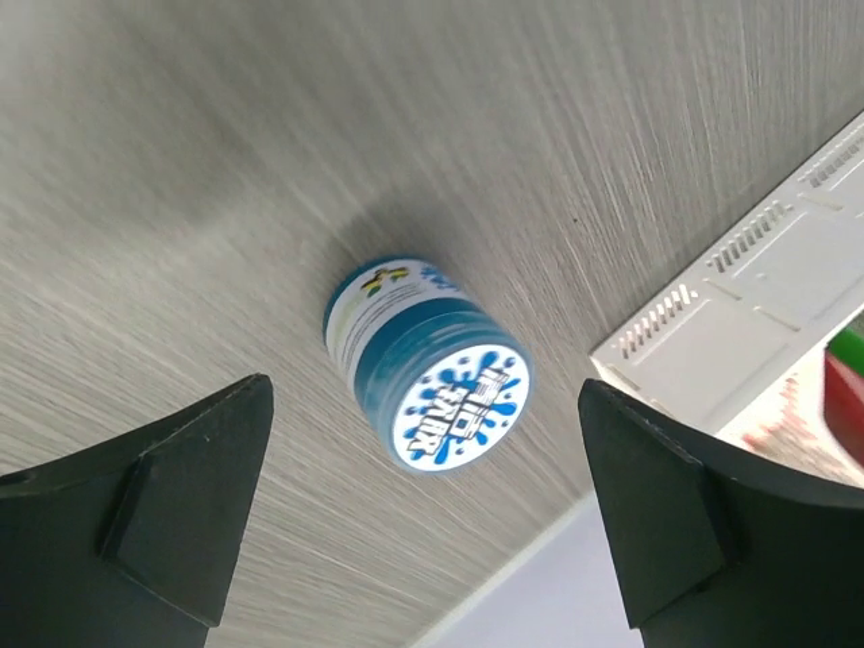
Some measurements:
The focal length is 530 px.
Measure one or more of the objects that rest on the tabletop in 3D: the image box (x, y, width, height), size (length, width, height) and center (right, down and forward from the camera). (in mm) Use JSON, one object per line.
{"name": "blue paint jar", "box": [324, 256, 208, 217], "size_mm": [59, 59, 72], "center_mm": [-6, 11, 219]}

